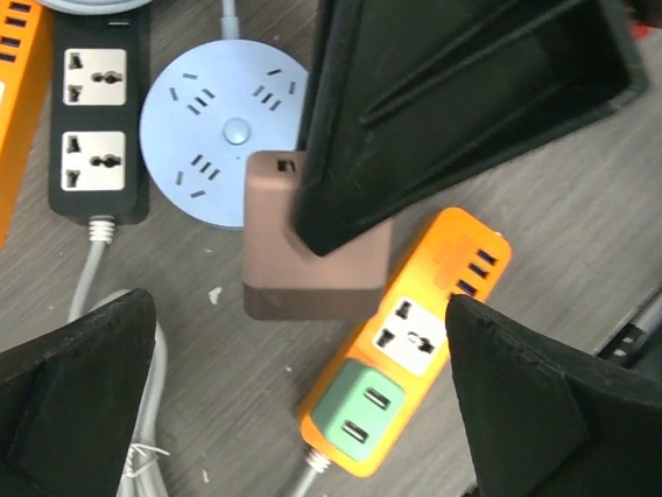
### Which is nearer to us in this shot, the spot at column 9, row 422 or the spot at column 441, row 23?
the spot at column 9, row 422

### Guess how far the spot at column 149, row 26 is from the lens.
31.1cm

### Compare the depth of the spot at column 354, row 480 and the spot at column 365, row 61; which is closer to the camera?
the spot at column 365, row 61

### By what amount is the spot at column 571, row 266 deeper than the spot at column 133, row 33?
5.1cm

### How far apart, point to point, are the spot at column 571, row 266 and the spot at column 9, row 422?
33.2cm

